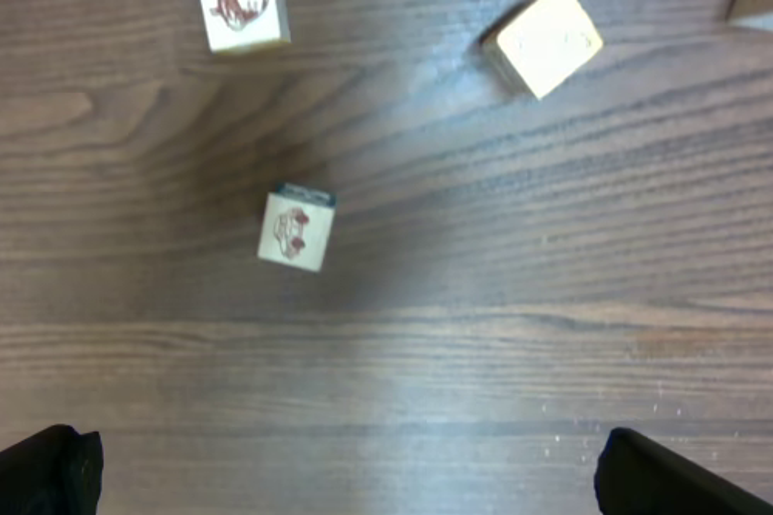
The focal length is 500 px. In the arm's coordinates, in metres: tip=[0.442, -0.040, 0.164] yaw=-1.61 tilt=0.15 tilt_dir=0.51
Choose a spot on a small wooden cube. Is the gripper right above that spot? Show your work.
Small wooden cube: at (299, 218)
Spot straight below the gripper: (353, 238)
Gap right in the image ≈ -0.024 m
Gap up in the image ≈ 0.016 m
Image right, in the arm's axes = (cos(yaw), sin(yaw)) = (cos(-1.61), sin(-1.61)) = (-0.039, -0.999)
Image up, in the arm's axes = (-sin(yaw), cos(yaw)) = (0.999, -0.039)
Move = gap right × image right + gap up × image up = -0.024 × (-0.039, -0.999) + 0.016 × (0.999, -0.039) = (0.017, 0.023) m
New position = tip + move = (0.442, -0.040) + (0.017, 0.023) = (0.459, -0.017) m
Distance to move = √(0.017² + 0.023²) = 0.029 m
Lined up (within 0.02 m)? 0.029 ≥ 0.02, so no
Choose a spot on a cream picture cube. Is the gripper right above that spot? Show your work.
Cream picture cube: at (246, 25)
Spot straight below the gripper: (353, 238)
Gap right in the image ≈ -0.044 m
Gap up in the image ≈ 0.093 m
Image right, in the arm's axes = (cos(yaw), sin(yaw)) = (cos(-1.61), sin(-1.61)) = (-0.039, -0.999)
Image up, in the arm's axes = (-sin(yaw), cos(yaw)) = (0.999, -0.039)
Move = gap right × image right + gap up × image up = -0.044 × (-0.039, -0.999) + 0.093 × (0.999, -0.039) = (0.095, 0.040) m
New position = tip + move = (0.442, -0.040) + (0.095, 0.040) = (0.537, 0.000) m
Distance to move = √(0.095² + 0.040²) = 0.103 m
Lined up (within 0.02 m)? 0.103 ≥ 0.02, so no
